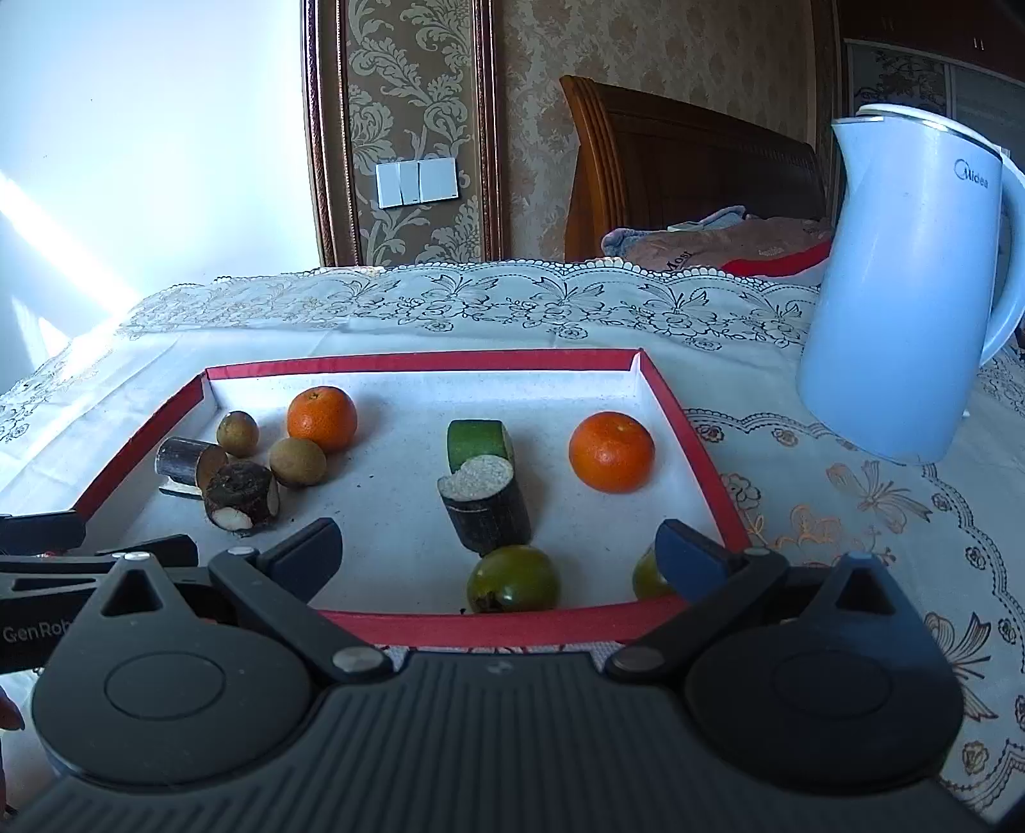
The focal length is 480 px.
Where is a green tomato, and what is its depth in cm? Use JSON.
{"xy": [514, 580], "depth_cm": 16.0}
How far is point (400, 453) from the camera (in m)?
0.272
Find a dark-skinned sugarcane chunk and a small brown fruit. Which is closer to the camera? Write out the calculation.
Dark-skinned sugarcane chunk: pixel (482, 498), depth ≈ 18.8 cm
Small brown fruit: pixel (296, 461), depth ≈ 23.7 cm
Depths: 18.8 < 23.7
Closer: dark-skinned sugarcane chunk
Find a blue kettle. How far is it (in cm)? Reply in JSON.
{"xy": [902, 334], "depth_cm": 21.9}
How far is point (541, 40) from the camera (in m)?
0.923
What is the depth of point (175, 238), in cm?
71.4
